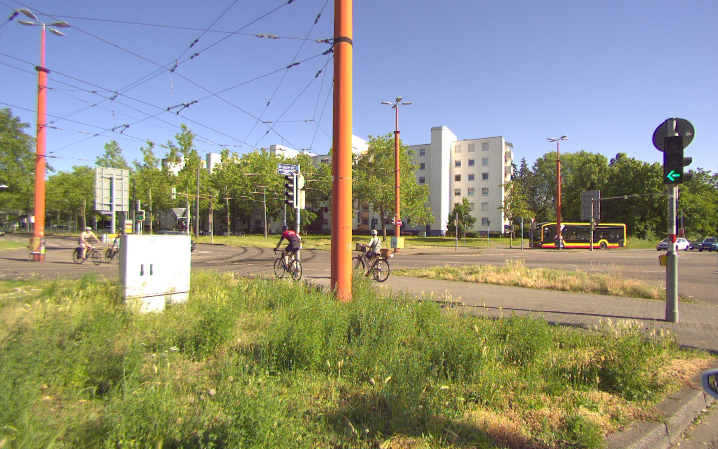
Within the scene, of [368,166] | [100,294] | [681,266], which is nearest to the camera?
[100,294]

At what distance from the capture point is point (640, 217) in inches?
2345

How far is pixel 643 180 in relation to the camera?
5437 cm

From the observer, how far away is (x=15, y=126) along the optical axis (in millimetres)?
56654

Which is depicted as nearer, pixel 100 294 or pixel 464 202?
pixel 100 294

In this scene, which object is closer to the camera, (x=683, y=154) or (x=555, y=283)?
(x=683, y=154)

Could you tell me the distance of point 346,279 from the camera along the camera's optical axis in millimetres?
7735

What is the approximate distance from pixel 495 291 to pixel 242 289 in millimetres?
6156

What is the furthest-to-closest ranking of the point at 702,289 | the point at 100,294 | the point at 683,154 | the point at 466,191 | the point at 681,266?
the point at 466,191
the point at 681,266
the point at 702,289
the point at 683,154
the point at 100,294

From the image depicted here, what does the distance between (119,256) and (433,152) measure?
6859 centimetres

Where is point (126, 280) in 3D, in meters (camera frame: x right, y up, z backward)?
(-4.13, -0.90, -6.46)

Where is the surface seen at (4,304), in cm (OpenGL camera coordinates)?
(-627, -131, -646)

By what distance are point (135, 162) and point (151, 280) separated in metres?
52.1

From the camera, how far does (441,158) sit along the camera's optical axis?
70.5 m

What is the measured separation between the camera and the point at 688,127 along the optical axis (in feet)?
21.4

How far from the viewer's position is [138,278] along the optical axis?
21.8ft

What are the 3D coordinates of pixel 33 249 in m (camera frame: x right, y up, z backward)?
(-17.71, -1.14, -19.88)

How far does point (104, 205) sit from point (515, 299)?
32.1m

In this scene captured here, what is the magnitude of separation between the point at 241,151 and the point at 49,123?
46.9 metres

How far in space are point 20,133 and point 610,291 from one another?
7636 centimetres

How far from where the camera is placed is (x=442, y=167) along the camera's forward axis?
232 ft

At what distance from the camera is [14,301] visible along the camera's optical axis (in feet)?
20.9

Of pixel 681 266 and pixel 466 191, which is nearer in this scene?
pixel 681 266
